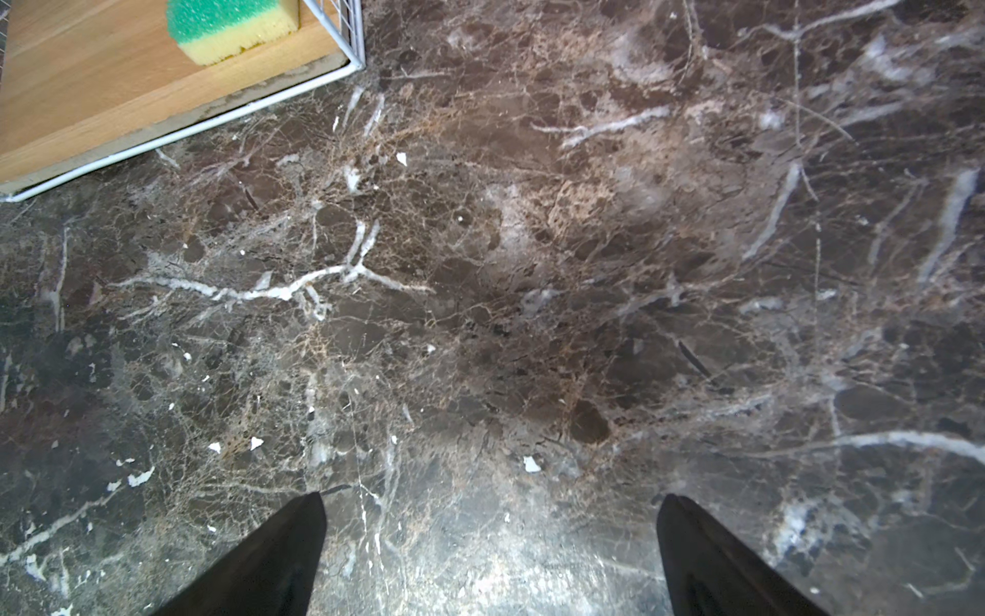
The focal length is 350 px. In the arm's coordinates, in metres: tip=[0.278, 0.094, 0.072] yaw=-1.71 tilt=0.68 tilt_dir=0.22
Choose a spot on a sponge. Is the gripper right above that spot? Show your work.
Sponge: at (213, 29)
Where the gripper would land: (522, 463)
Error right in the image ≈ -0.158 m
Error up in the image ≈ 0.209 m
Image right, in the arm's axes = (cos(yaw), sin(yaw)) = (cos(-1.71), sin(-1.71)) = (-0.139, -0.990)
Image up, in the arm's axes = (-sin(yaw), cos(yaw)) = (0.990, -0.139)
Move = error right × image right + error up × image up = -0.158 × (-0.139, -0.990) + 0.209 × (0.990, -0.139) = (0.229, 0.127) m
New position = tip + move = (0.278, 0.094) + (0.229, 0.127) = (0.507, 0.221) m
Length of the move = √(0.229² + 0.127²) = 0.262 m
Lined up (within 0.02 m)? 0.262 ≥ 0.02, so no
